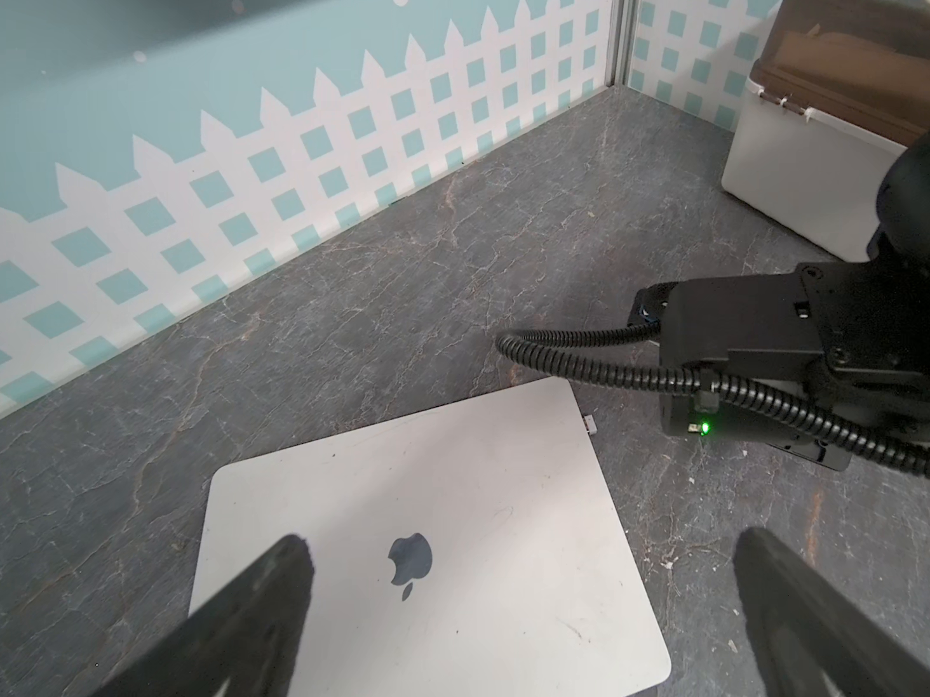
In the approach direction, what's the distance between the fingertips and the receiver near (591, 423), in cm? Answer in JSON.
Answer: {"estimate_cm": 22.9}
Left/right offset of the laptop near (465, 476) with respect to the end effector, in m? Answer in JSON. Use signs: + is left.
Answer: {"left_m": 0.044}
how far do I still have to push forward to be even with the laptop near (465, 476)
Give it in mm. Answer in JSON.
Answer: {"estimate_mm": 192}
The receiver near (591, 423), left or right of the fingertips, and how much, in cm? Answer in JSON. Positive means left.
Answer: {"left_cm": -6.2}
